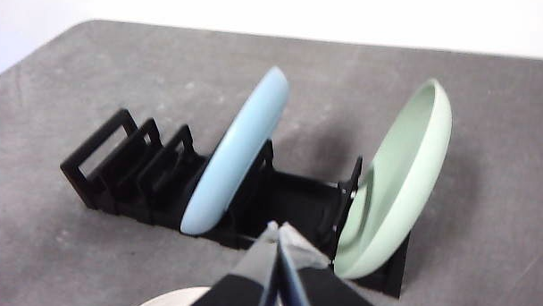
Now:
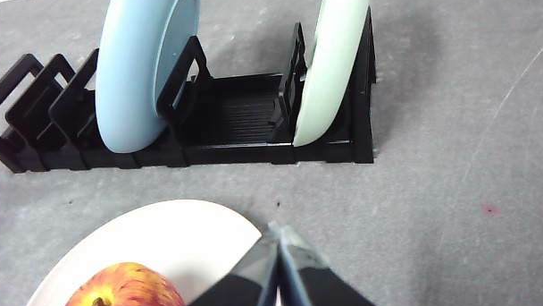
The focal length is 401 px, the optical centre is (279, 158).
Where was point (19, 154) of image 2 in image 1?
[97, 195]
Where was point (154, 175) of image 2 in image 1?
[208, 249]
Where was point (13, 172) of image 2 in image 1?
[87, 207]
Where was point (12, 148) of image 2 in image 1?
[92, 189]
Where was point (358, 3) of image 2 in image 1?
[419, 206]
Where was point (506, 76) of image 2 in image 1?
[532, 248]
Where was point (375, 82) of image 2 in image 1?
hidden
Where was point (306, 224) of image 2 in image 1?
out of view
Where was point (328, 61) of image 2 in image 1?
[384, 242]
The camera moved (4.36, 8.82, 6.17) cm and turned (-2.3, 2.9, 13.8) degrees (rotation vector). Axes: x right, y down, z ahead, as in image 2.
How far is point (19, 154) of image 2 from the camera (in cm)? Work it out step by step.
In image 1: (97, 195)
Lens distortion: small
Corrected for the turn = (97, 195) rotated by (2.3, -2.9, -13.8) degrees = (86, 225)
Shift in y = 225 − 154 = 71 px
Pixels from centre = 225 − 158 = 67 px
Depth = (focal length × move down − pixels from centre × move ahead) / shift = (401 × 8.82 − 67 × 6.17) / 71 = (3536.82 − 413.39) / 71 = 3123.43 / 71 = 44.0 cm
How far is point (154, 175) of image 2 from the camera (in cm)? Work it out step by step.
In image 1: (208, 249)
Lens distortion: small
Corrected for the turn = (208, 249) rotated by (2.3, -2.9, -13.8) degrees = (210, 250)
Shift in y = 250 − 175 = 75 px
Pixels from centre = 250 − 158 = 92 px
Depth = (focal length × move down − pixels from centre × move ahead) / shift = (401 × 8.82 − 92 × 6.17) / 75 = (3536.82 − 567.64) / 75 = 2969.18 / 75 = 39.6 cm
